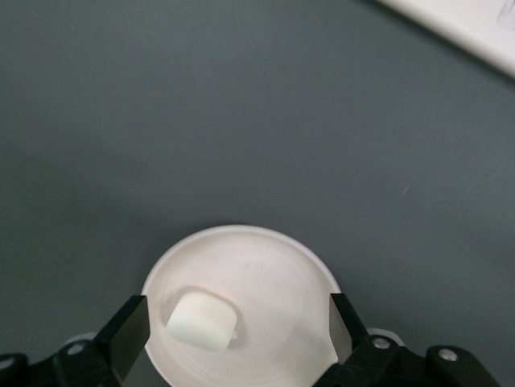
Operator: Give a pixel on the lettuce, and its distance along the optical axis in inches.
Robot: lettuce not visible
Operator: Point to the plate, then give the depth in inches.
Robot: 273,266, 12.3 in
